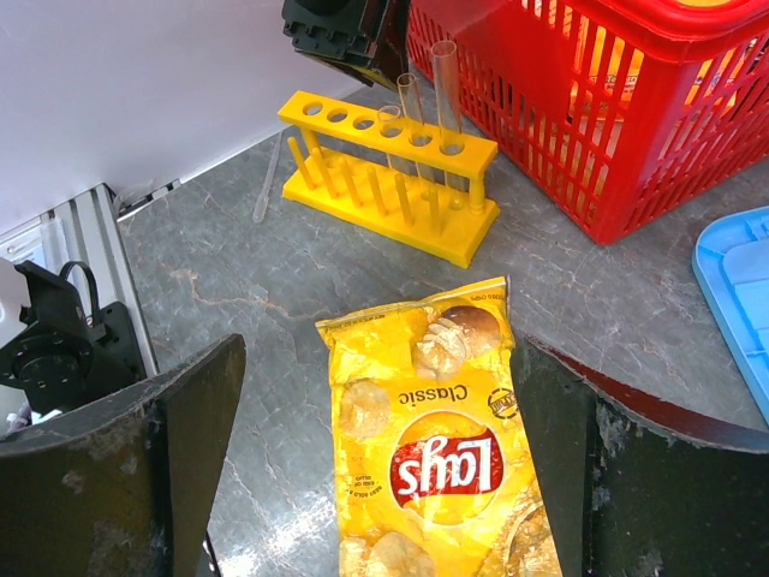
Of the two objects the blue divided bin at column 729, row 259 and the tube at column 445, row 48, the farther one from the fingertips is the blue divided bin.
Relative to the gripper's fingertips, the closer of the red basket at column 618, row 155 and the yellow rack at column 415, row 210 is the red basket.
